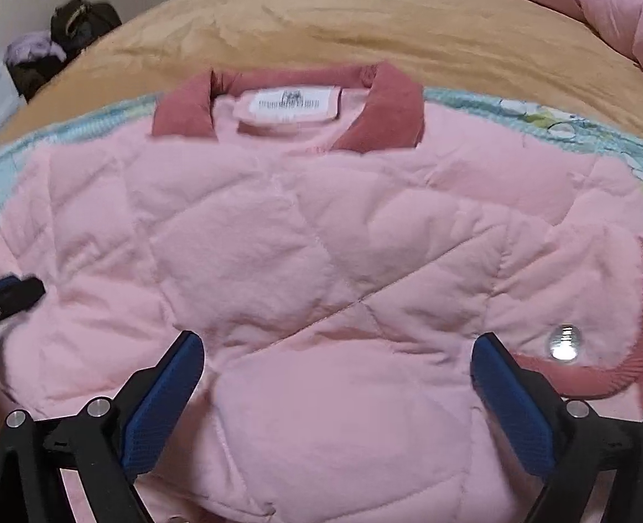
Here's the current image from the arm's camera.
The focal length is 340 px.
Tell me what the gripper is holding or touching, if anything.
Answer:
The gripper's blue-padded fingers seem to be at the pink quilted garment, though a firm grip isn't clear.
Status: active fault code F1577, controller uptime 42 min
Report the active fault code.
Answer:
F1577
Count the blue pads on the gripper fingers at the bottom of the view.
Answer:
Two blue pads
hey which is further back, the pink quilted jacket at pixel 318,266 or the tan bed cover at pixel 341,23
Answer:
the tan bed cover
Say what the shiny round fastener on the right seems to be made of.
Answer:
It seems to be made of silvery metal.
